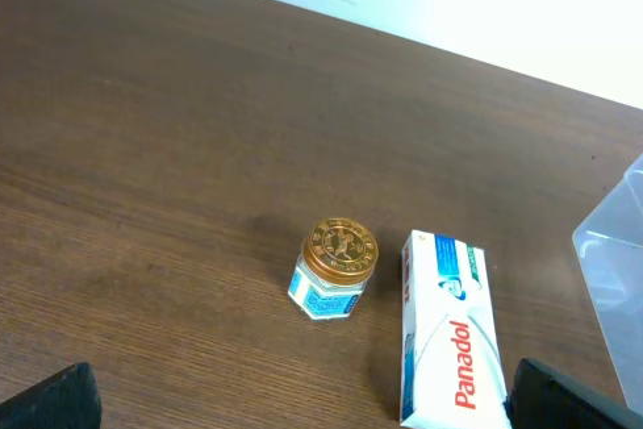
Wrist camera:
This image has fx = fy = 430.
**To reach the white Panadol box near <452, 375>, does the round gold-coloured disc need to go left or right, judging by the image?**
right

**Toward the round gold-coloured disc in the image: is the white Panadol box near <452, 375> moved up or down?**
up

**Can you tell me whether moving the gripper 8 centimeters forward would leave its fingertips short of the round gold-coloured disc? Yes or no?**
yes

